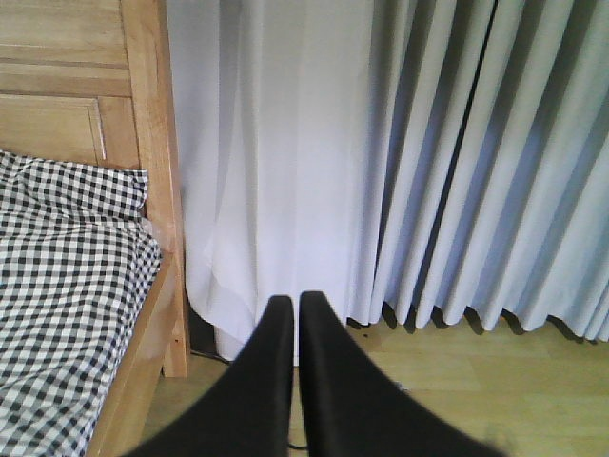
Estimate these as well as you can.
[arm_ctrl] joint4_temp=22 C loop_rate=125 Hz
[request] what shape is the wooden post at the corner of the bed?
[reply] It's a tall, straight post with squared edges.
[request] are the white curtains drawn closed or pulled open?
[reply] drawn closed
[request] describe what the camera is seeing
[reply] A wooden bed with a black and white checked cover sits beside long pale curtains on a yellowish-brown floor, with a dark blurry gripper part in the foreground.
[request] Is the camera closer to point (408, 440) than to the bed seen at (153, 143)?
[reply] yep
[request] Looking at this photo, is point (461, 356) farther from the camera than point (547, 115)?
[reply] yep
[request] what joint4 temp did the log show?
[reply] The log shows joint4 at 22 C.
